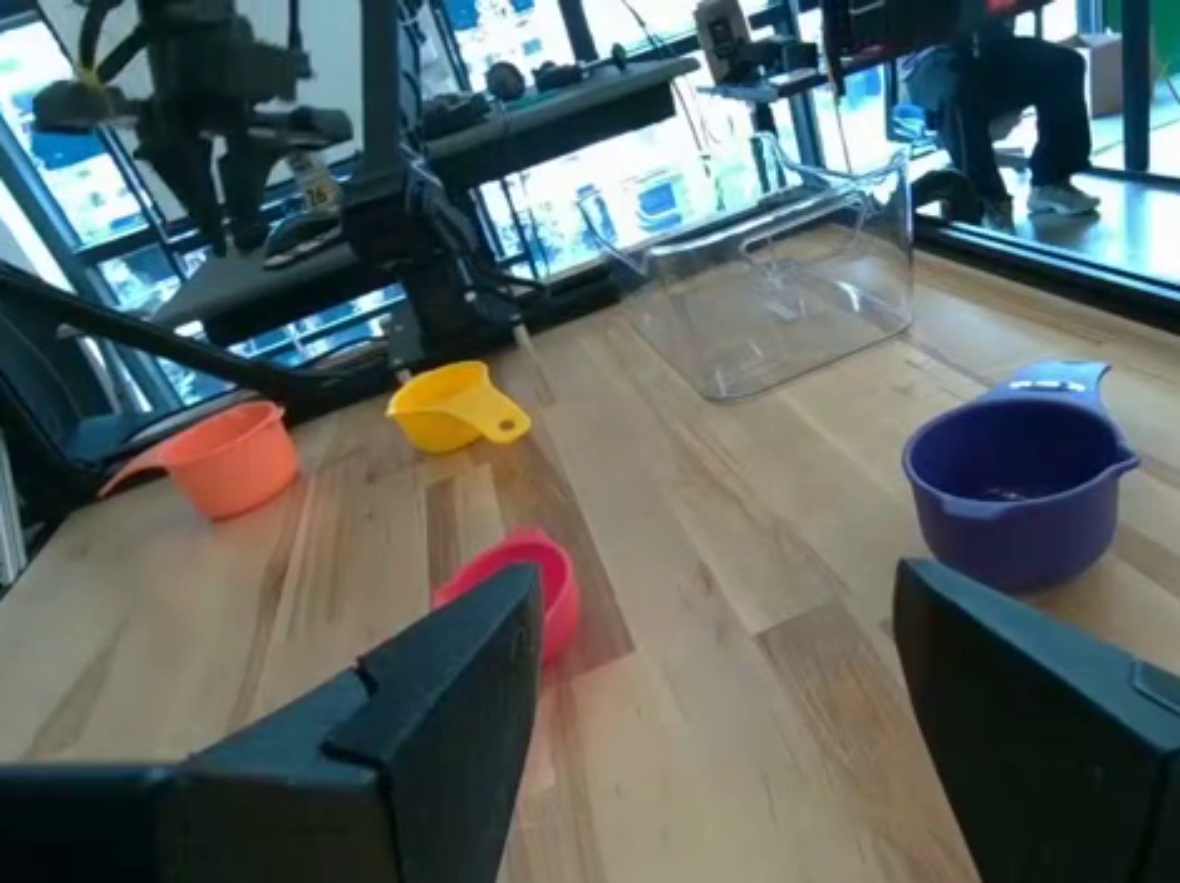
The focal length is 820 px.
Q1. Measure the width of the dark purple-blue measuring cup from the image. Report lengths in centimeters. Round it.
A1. ~7 cm

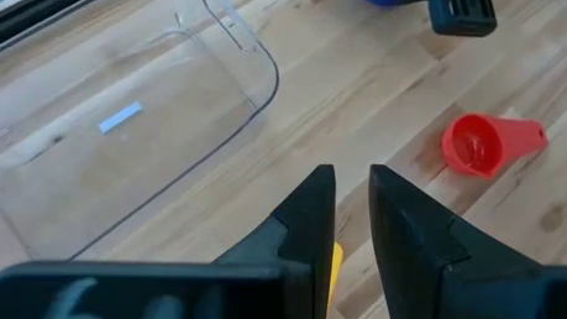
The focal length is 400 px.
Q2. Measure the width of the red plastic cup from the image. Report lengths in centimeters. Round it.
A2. ~6 cm

